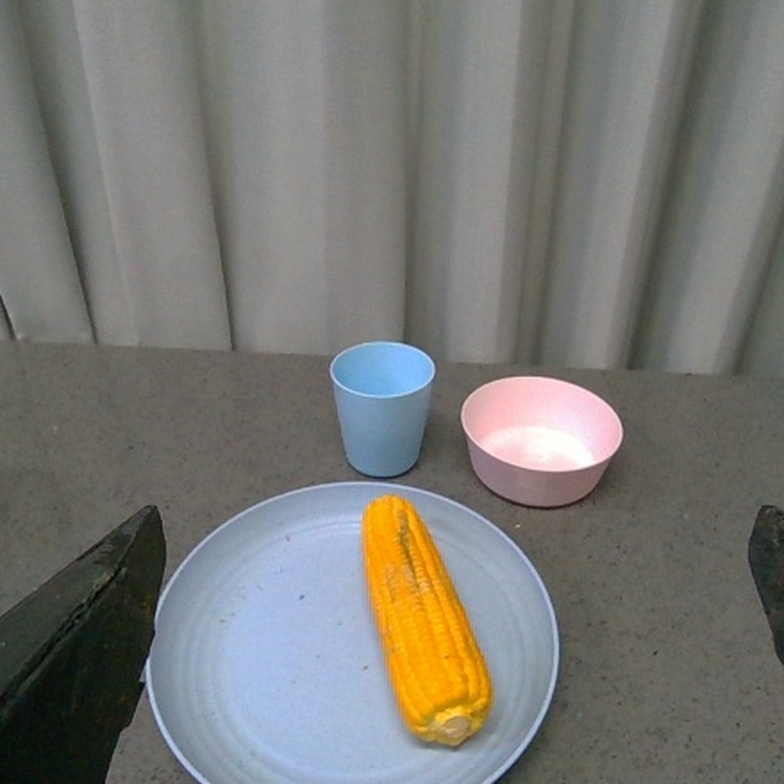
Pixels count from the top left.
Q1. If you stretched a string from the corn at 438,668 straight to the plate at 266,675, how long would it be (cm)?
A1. Roughly 10.8 centimeters

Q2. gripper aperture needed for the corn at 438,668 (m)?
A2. Roughly 0.047 meters

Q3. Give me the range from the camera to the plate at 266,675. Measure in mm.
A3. Roughly 395 millimeters

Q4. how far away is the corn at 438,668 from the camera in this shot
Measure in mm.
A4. Roughly 344 millimeters

